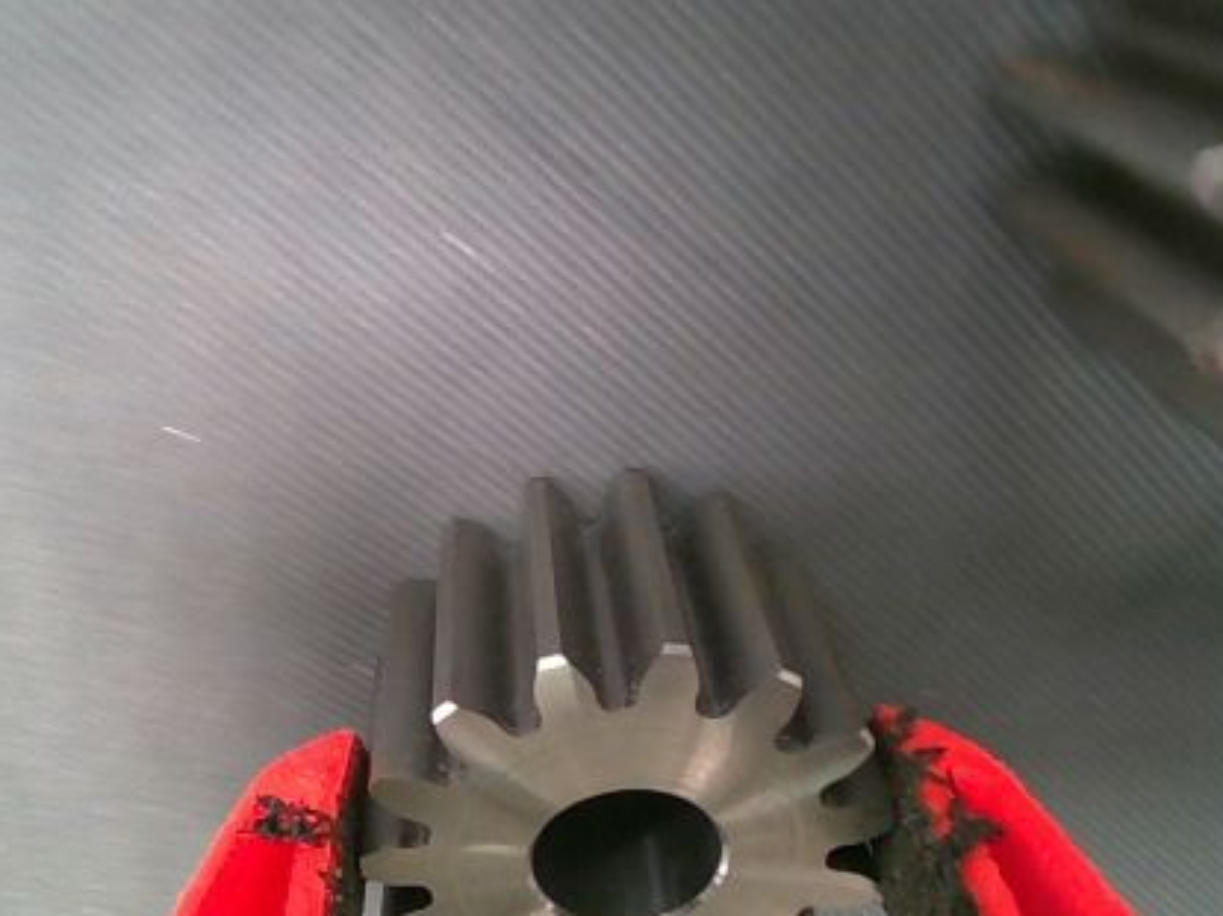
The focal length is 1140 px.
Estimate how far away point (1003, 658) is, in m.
0.115
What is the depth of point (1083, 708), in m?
0.119
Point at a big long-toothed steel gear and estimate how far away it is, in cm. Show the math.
Location: (614, 749)
Edge pixels: (373, 740), (868, 755)
Size in the image = sqrt((868 - 373)^2 + (755 - 740)^2) = 495 px
Actual size ≈ 3.6 cm
Distance = focal length * actual size / size in the image = 1140 * 3.6 / 495 = 8.3 cm
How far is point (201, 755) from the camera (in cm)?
11.4
